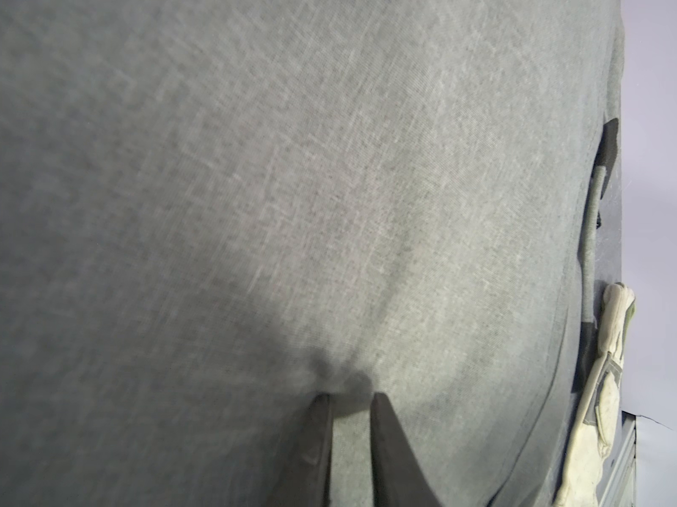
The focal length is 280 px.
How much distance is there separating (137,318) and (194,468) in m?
0.04

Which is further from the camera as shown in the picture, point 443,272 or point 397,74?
point 443,272

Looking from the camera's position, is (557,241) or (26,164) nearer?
(26,164)

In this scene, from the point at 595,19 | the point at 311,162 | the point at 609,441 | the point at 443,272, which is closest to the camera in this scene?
the point at 311,162

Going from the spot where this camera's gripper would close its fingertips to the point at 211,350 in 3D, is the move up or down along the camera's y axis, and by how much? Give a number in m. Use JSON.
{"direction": "up", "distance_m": 0.027}

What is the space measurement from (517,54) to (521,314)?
114mm

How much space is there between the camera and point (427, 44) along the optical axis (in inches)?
3.47

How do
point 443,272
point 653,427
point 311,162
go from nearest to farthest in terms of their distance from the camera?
point 311,162, point 443,272, point 653,427

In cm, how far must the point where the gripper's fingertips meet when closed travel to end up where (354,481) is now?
2.8

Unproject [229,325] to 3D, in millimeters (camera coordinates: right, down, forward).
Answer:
(-28, 17, 73)

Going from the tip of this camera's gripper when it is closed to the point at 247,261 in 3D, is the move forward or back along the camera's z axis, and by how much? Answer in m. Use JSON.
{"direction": "back", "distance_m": 0.023}

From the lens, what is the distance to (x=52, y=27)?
4.9 centimetres

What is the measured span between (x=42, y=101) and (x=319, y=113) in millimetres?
54

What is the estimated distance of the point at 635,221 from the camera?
1.268ft

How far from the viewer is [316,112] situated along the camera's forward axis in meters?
0.07

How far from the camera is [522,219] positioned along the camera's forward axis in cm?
13.4

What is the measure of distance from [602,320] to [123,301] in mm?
455

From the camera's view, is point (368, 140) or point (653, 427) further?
point (653, 427)

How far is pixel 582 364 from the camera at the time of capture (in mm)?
308

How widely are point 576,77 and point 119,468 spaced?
0.24 meters

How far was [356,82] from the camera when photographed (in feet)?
0.26

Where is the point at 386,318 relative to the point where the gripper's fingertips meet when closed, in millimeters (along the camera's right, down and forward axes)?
(16, -28, 3)

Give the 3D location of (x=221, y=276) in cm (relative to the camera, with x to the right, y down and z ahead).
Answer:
(-2.9, 0.5, 7.0)

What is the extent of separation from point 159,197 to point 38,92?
0.93 inches

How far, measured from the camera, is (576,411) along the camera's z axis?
0.31 metres

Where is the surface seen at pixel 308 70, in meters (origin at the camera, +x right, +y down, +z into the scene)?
(-0.007, -0.043, 0.071)

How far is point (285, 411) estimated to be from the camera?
84 millimetres
